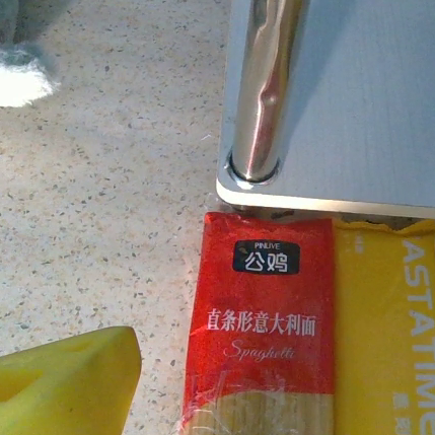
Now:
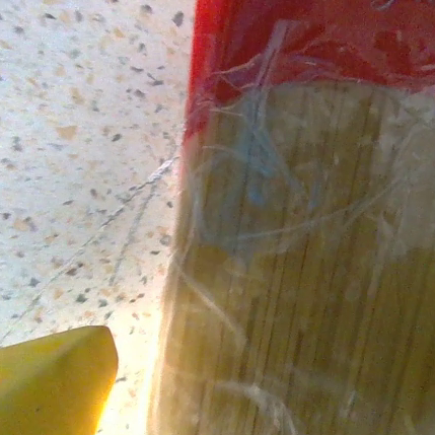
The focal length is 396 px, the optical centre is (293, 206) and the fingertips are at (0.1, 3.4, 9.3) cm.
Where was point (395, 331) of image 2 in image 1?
out of view
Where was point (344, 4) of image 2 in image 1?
[245, 362]
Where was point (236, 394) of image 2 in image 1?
out of view
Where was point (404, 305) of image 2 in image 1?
out of view
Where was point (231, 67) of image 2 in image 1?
[204, 391]
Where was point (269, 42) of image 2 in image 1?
[219, 379]
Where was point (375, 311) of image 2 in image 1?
out of view
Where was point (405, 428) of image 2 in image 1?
out of view
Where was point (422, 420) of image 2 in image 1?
out of view
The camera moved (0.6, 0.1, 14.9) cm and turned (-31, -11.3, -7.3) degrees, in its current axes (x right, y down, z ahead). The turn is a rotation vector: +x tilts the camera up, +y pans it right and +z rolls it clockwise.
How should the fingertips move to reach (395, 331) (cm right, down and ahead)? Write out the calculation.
In image 1: out of view, so can't triangulate
Depth ≈ 8.4 cm
Right of the camera = (x − centre x) × depth / focal length = (395 − 293) × 8.4 / 396 = 2.2 cm
Down from the camera = (y − centre y) × depth / focal length = (331 − 206) × 8.4 / 396 = 2.7 cm
Offset = (right, down, depth) − fingertips = (2.2, 2.7, 8.4) − (0.1, 3.4, 9.3) = (2.1, -0.7, -0.9) cm
Would the fingertips close on that exact spot? maybe
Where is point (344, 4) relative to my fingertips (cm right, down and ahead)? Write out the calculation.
In image 1: (245, 362)
Lens distortion: small
Without the rotation = (245, 362) rotated by (31, 11.3, 7.3) degrees = (321, 137)
Shift in y = 137 − 4 = 133 px
Pixels from centre = 137 − 206 = -69 px
Depth = (focal length × move down − pixels from centre × move ahead) / shift = (396 × 0.1 − (-69) × 14.9) / 133 = (39.6 − (-1028.1)) / 133 = 1067.7 / 133 = 8.0 cm
Right of the camera = (x − centre x) × depth / focal length = (344 − 293) × 8.0 / 396 = 1.0 cm
Down from the camera = (y − centre y) × depth / focal length = (4 − 206) × 8.0 / 396 = -4.1 cm
Offset = (right, down, depth) − fingertips = (1.0, -4.1, 8.0) − (0.1, 3.4, 9.3) = (0.9, -7.5, -1.3) cm
Would the fingertips close on that exact spot? no
